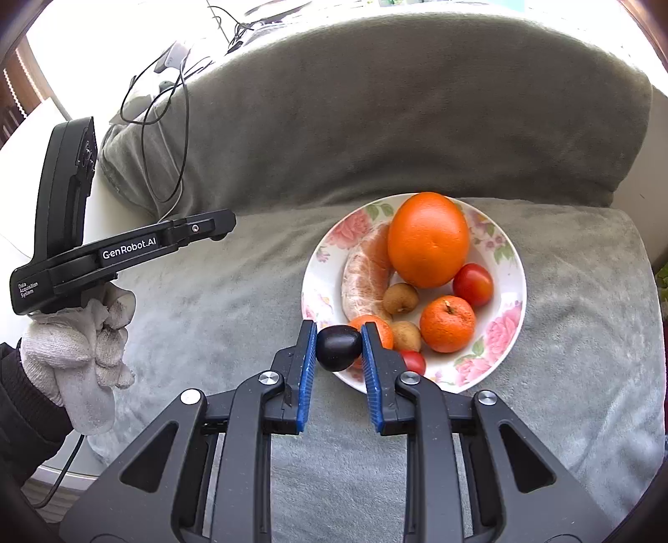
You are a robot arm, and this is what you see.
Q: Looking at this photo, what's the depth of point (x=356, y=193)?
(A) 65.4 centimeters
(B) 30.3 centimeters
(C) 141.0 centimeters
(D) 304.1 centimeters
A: B
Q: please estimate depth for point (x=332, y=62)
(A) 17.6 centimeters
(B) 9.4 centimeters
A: A
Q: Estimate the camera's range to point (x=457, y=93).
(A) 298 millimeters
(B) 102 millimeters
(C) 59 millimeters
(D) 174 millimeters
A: D
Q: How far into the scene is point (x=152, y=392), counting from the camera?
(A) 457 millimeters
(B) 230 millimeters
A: B
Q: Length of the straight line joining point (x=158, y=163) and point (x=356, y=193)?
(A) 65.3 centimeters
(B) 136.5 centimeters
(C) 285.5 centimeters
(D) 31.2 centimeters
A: D
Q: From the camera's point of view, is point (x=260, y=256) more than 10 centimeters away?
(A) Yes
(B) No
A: A
